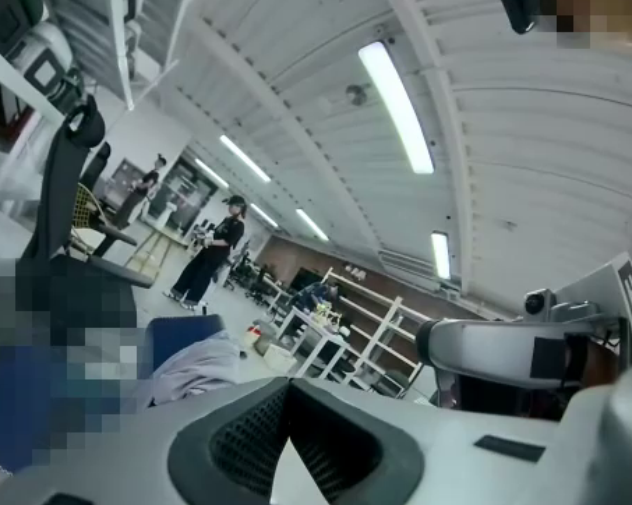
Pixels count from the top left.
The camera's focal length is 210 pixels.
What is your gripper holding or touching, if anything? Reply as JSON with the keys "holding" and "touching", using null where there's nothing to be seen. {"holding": null, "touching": null}
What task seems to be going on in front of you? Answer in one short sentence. No clear task is visible; the camera is tilted towards the ceiling of a workshop-like room where people are standing.
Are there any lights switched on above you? Yes, several ceiling lights.
What's the range from the camera to the surface at [380, 191]? In metres, please. Approximately 3.22 meters
How far is the clothing at [202, 363] from me, looking through this camera? In metres, please. Approximately 0.26 meters
